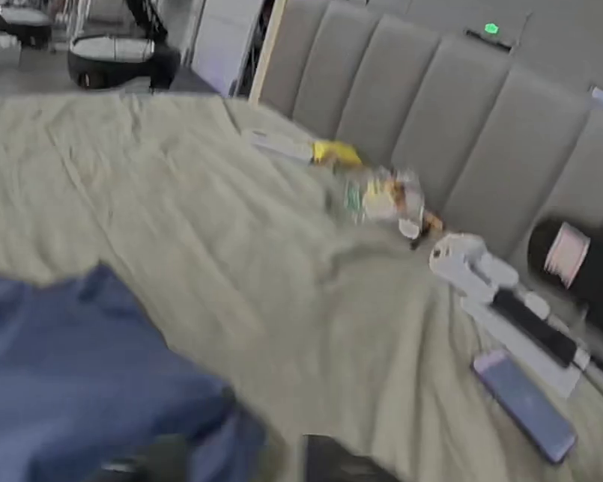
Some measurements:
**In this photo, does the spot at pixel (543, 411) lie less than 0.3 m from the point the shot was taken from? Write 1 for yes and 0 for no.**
0

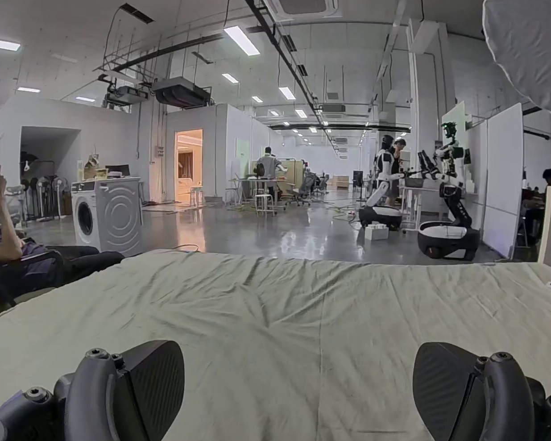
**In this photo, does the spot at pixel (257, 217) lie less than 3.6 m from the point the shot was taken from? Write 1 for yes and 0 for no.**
0

